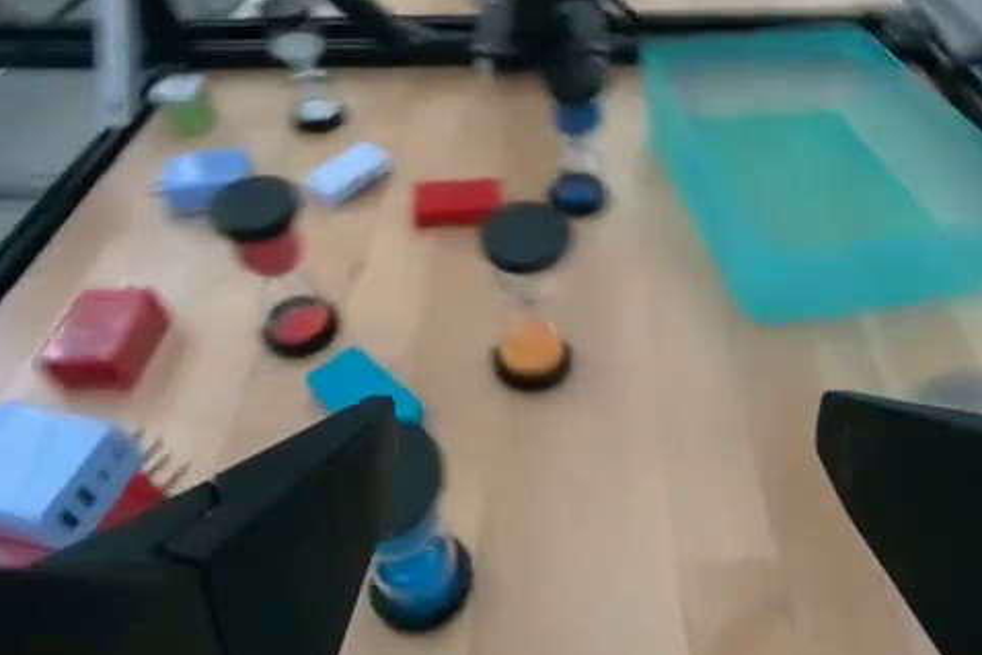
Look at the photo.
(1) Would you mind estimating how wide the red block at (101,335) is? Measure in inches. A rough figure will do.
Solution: The red block at (101,335): about 2 in.
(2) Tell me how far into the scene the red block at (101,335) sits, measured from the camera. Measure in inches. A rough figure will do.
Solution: That's 15 in.
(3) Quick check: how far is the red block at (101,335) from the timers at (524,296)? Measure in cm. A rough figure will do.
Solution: I'd say 24 cm.
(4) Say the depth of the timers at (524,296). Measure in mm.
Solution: It's roughly 337 mm from the lens.
